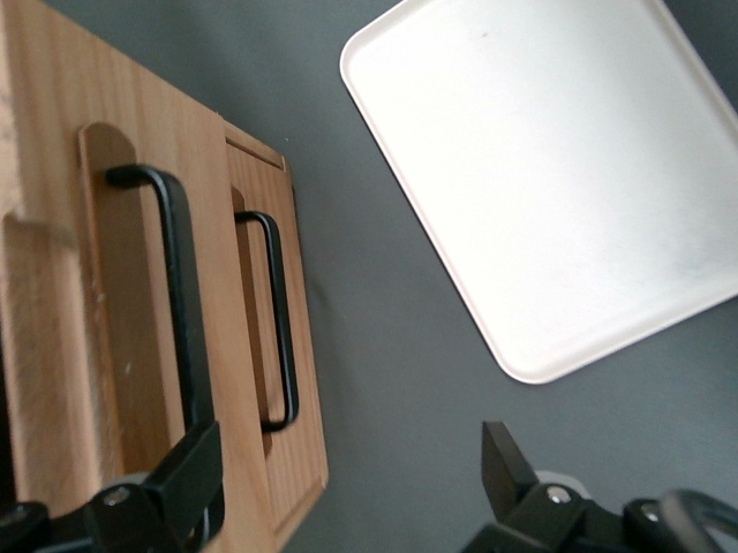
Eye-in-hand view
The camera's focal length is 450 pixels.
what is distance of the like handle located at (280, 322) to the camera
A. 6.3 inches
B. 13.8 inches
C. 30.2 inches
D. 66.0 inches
B
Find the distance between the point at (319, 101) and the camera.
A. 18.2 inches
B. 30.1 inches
A
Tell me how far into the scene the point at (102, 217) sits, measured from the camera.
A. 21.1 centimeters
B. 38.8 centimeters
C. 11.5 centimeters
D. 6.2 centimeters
A
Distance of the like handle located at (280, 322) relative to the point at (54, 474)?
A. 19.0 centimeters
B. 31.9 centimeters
A
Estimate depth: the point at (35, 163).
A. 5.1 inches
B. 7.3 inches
B
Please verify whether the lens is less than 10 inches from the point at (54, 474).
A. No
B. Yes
B
